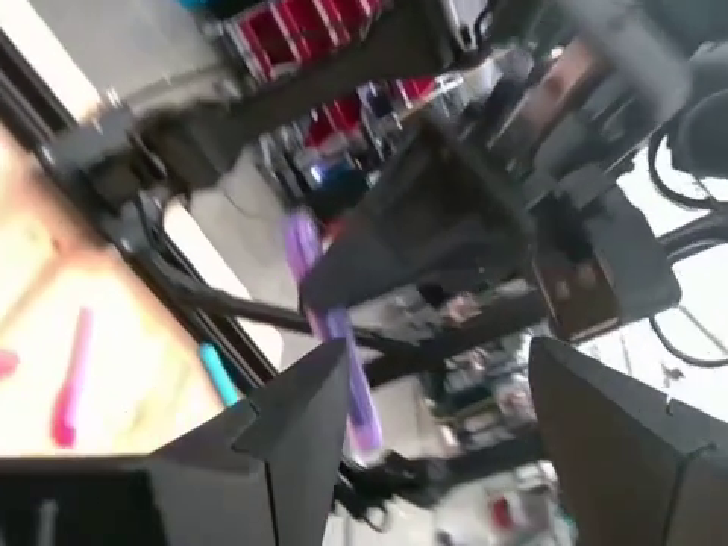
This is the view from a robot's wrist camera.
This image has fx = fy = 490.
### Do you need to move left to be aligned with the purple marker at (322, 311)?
Yes

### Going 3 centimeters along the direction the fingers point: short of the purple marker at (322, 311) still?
Yes

